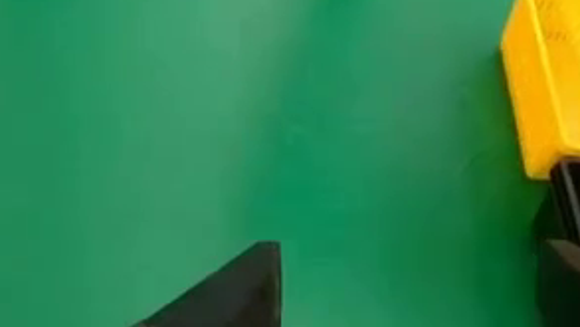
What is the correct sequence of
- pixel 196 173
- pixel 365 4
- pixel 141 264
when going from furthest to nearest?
pixel 365 4 > pixel 196 173 > pixel 141 264

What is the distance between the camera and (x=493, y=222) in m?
0.406

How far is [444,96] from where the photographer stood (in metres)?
0.452

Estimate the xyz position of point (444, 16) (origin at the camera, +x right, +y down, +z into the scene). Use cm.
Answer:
(12.2, -11.5, 49.4)

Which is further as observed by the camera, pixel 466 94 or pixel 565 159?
pixel 466 94

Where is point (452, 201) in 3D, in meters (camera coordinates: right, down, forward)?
(0.106, 0.024, 0.408)

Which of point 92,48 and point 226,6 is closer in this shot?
point 92,48

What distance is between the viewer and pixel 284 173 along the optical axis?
1.297ft

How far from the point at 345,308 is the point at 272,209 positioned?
0.236ft

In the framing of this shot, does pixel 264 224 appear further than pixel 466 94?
No

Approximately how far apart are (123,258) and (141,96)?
106 mm

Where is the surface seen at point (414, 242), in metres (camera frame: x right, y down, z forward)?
(0.077, 0.048, 0.388)

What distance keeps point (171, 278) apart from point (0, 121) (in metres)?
0.134

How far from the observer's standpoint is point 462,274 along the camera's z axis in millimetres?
383

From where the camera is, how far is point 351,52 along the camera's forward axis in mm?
456

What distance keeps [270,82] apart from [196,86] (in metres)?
0.048

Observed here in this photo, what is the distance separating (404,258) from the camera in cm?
38.1

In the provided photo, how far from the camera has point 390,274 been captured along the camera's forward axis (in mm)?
374

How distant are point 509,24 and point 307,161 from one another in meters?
0.194

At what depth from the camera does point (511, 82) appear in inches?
18.14

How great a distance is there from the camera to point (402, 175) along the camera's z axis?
41.1cm

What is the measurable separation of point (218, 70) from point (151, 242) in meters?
0.127

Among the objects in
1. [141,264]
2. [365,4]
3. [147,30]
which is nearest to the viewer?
[141,264]
